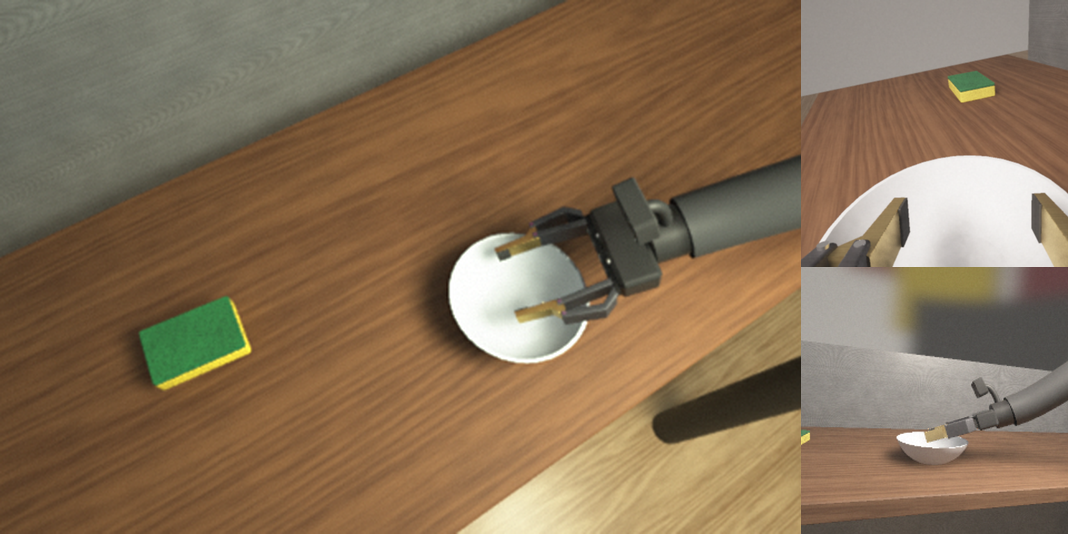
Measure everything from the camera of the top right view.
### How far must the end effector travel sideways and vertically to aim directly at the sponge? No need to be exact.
right: 1 cm, then up: 9 cm

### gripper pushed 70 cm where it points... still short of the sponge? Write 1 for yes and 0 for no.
0

